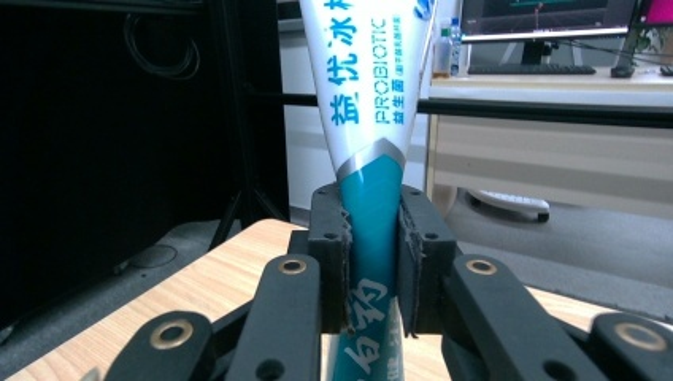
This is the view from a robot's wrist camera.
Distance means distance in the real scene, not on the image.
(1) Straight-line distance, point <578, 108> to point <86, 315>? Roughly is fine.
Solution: Close to 172 centimetres.
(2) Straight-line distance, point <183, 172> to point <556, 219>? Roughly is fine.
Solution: Close to 189 centimetres.
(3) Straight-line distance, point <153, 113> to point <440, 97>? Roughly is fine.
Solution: Close to 104 centimetres.
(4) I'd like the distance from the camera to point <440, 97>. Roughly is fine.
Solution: Around 113 centimetres.
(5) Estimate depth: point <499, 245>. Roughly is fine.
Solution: Somewhere near 165 centimetres.
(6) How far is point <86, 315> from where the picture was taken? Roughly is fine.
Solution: Looks like 126 centimetres.
